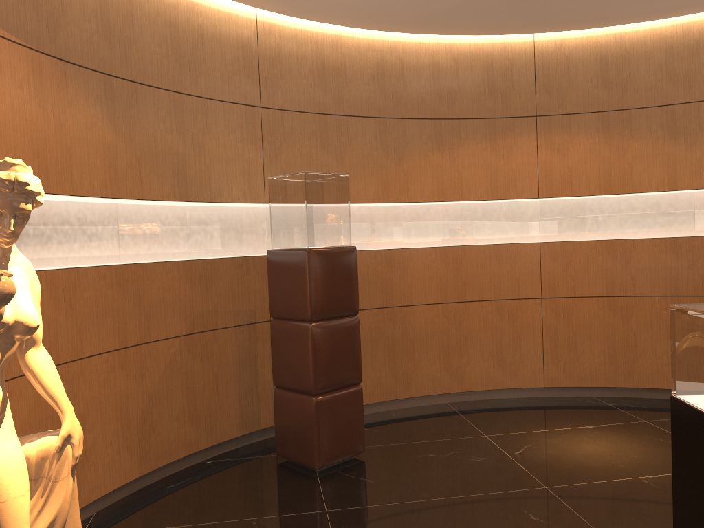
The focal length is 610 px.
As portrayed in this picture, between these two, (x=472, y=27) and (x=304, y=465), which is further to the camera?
(x=472, y=27)

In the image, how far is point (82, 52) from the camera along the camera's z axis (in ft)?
11.5

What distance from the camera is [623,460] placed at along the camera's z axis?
406cm

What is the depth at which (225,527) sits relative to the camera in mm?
3328

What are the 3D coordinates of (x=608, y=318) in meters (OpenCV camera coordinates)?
(2.33, 0.50, 5.54)

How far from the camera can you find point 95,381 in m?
3.53

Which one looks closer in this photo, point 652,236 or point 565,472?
point 565,472

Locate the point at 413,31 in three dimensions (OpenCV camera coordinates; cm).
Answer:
(53, -200, 526)

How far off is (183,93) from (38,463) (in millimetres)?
2830

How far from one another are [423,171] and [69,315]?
10.6ft

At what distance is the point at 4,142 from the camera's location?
296 cm

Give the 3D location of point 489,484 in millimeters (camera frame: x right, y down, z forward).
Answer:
(847, 1360, 3763)

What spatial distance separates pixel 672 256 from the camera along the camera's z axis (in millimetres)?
5347

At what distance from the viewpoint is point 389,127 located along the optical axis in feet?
17.6

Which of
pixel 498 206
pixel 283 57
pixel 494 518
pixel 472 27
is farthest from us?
pixel 498 206

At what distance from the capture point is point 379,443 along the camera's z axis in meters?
4.59

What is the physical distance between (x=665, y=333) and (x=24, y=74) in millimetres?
5246

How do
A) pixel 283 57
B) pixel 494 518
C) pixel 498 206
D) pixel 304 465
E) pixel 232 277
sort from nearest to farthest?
pixel 494 518 → pixel 304 465 → pixel 232 277 → pixel 283 57 → pixel 498 206

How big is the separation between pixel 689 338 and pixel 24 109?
10.6ft

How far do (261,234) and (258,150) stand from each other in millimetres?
647

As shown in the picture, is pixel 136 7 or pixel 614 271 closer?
pixel 136 7

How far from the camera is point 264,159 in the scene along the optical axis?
4.75 metres

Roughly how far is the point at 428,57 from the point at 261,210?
211cm
